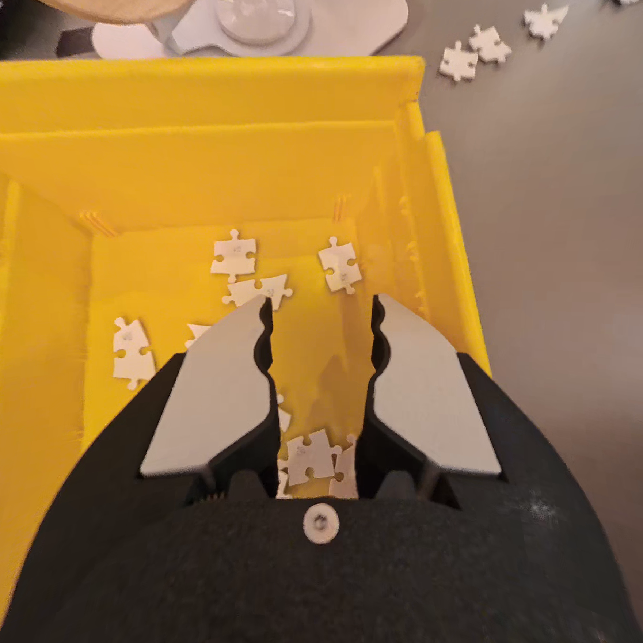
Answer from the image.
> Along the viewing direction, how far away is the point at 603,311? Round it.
0.21 m
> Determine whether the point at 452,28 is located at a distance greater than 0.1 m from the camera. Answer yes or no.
Yes
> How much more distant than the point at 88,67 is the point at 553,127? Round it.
0.13 m
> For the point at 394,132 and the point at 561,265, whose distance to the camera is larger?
The point at 561,265
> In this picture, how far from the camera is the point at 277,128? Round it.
0.14 m
